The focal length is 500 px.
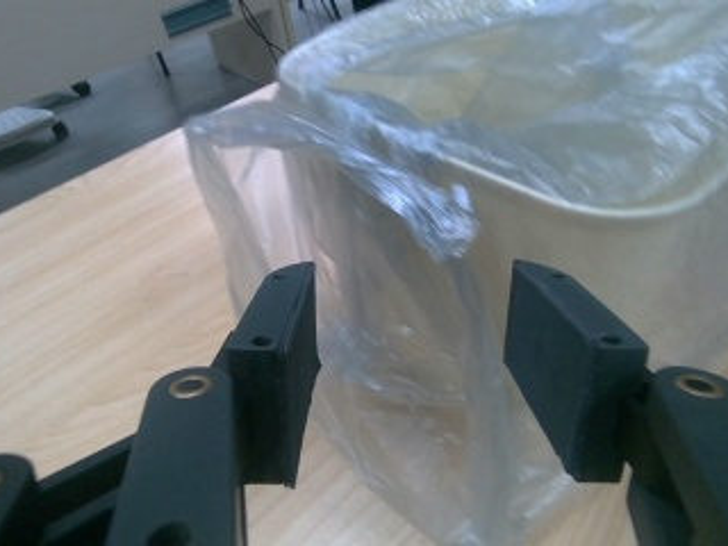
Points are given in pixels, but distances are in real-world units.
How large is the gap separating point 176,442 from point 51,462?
0.776ft

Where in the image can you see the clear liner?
[415, 217]

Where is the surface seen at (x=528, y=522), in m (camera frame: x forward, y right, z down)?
(0.196, 0.066, 0.100)

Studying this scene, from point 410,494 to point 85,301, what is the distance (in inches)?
9.39

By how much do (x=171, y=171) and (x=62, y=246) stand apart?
0.342 feet

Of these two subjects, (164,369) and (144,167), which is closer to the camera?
(164,369)

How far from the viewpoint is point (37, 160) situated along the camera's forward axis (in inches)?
64.69

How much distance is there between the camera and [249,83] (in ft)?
6.184

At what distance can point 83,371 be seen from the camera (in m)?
0.276

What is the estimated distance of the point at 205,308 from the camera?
0.301m

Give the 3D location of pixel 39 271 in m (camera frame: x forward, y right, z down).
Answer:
(0.341, -0.225, -0.001)

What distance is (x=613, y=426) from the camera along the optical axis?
7.1cm

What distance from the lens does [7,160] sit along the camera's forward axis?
65.44 inches

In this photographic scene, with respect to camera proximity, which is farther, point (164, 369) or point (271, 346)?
point (164, 369)

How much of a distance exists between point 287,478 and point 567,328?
0.160 ft

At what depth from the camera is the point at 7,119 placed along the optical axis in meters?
1.647

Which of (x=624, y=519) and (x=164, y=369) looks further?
(x=164, y=369)

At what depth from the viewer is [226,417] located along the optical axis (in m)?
0.061
